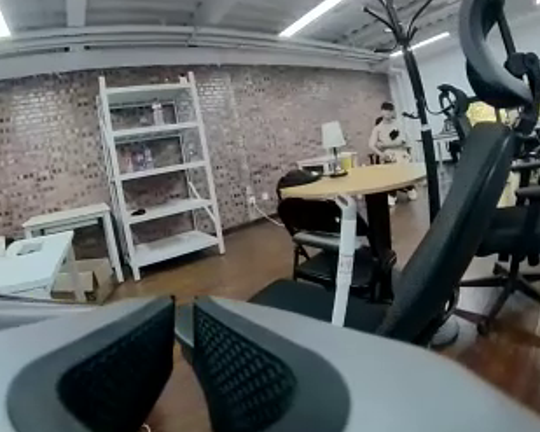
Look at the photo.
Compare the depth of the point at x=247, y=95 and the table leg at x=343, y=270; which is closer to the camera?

The table leg at x=343, y=270.

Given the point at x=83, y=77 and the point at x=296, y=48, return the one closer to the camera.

The point at x=83, y=77.

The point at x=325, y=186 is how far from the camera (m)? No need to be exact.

1.6m.

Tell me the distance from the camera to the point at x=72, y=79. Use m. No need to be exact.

2.1m.

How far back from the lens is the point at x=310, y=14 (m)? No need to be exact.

2.5m.

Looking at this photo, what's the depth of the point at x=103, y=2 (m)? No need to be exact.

1.8m.

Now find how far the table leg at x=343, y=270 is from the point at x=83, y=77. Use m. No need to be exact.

3.2m.

